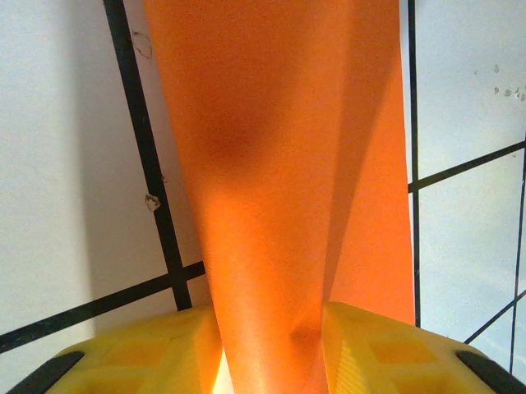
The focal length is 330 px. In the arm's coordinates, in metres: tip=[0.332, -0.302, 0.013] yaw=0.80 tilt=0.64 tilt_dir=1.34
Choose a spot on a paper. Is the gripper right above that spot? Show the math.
Paper: at (279, 164)
Going straight down, the gripper lands at: (266, 317)
Gap right in the image ≈ 0.001 m
Gap up in the image ≈ 0.045 m
Image right, in the arm's axes = (cos(yaw), sin(yaw)) = (cos(0.80), sin(0.80)) = (0.697, 0.717)
Image up, in the arm's axes = (-sin(yaw), cos(yaw)) = (-0.717, 0.697)
Move = gap right * image right + gap up * image up = 0.001 * (0.697, 0.717) + 0.045 * (-0.717, 0.697) = (-0.032, 0.032) m
Target = tip + move = (0.332, -0.302) + (-0.032, 0.032) = (0.300, -0.270) m
Distance to move = sqrt((-0.032)^2 + 0.032^2) = 0.045 m
Lined up (within 0.02 m)? 0.045 >= 0.02, so no
